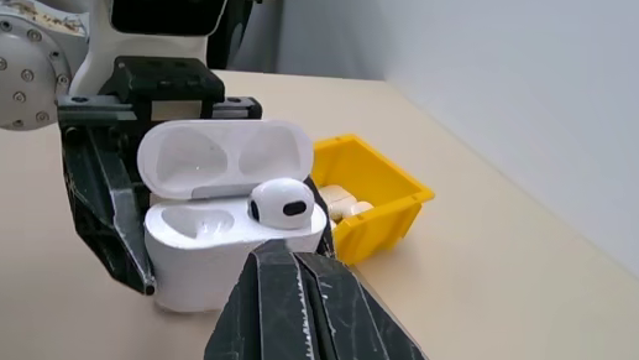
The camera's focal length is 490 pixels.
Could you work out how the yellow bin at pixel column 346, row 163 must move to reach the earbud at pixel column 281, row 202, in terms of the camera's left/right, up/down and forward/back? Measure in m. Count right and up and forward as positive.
-0.094, -0.066, -0.413
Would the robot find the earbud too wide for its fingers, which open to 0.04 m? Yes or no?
no
